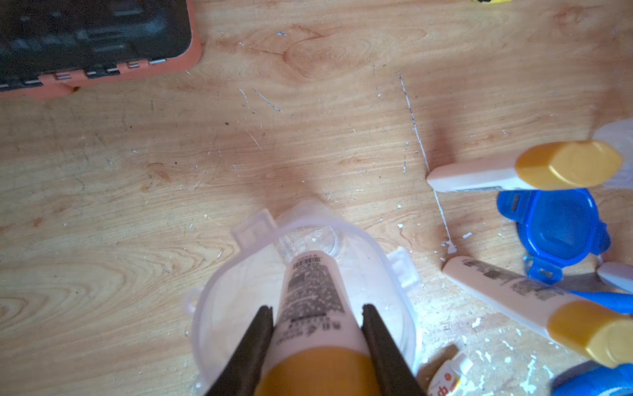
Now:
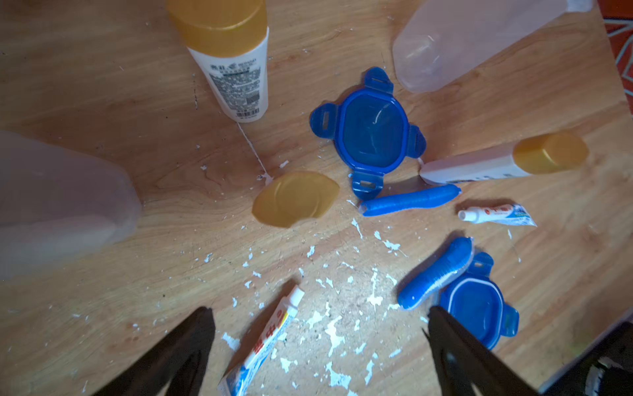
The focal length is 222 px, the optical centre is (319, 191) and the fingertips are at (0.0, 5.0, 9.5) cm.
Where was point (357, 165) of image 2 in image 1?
[538, 252]
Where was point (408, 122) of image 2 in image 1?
[598, 218]
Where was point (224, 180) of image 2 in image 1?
[414, 239]
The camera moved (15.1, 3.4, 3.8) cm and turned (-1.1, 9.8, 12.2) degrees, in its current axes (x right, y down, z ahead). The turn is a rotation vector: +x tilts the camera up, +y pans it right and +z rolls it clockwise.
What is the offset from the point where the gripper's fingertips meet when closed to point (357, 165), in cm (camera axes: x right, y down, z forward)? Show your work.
In image 1: (538, 252)
Lens distortion: small
Corrected for the turn = (538, 252) rotated by (1.1, -9.8, -12.2) degrees = (479, 202)
Parallax in x = 479 - 357 = 122 px
Pixels from centre = 479 - 319 = 160 px
Depth = (focal length × move right - pixels from centre × move ahead) / parallax = (222 × 15.1 - 160 × 3.8) / 122 = (3352.2 - 608) / 122 = 2744.2 / 122 = 22.5 cm
Right of the camera = (x - centre x) × depth / focal length = (357 - 319) × 22.5 / 222 = 3.9 cm
Down from the camera = (y - centre y) × depth / focal length = (165 - 191) × 22.5 / 222 = -2.6 cm
Offset = (right, down, depth) - fingertips = (3.9, -2.6, 22.5) - (0.0, 5.0, 9.5) = (3.9, -7.6, 13.0) cm
Between the fingers? no
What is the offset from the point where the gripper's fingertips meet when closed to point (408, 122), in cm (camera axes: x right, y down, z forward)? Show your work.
In image 1: (598, 218)
Lens distortion: small
Corrected for the turn = (598, 218) rotated by (1.1, -9.8, -12.2) degrees = (516, 164)
Parallax in x = 516 - 408 = 108 px
Pixels from centre = 516 - 319 = 197 px
Depth = (focal length × move right - pixels from centre × move ahead) / parallax = (222 × 15.1 - 197 × 3.8) / 108 = (3352.2 - 748.6) / 108 = 2603.6 / 108 = 24.1 cm
Right of the camera ≈ 9.6 cm
Down from the camera ≈ -7.0 cm
Offset = (right, down, depth) - fingertips = (9.6, -7.0, 24.1) - (0.0, 5.0, 9.5) = (9.6, -12.0, 14.6) cm
Between the fingers? no
